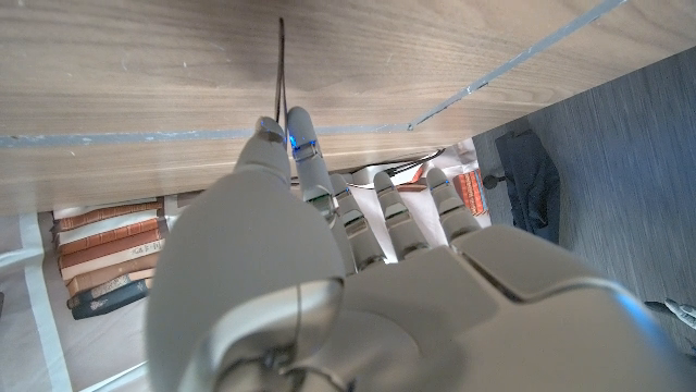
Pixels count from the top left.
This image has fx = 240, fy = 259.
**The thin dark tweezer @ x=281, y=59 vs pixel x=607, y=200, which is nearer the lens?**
the thin dark tweezer @ x=281, y=59

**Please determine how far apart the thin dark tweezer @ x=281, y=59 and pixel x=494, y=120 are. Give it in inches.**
around 14.1 in

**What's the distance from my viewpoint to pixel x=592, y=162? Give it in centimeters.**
around 117.1 cm

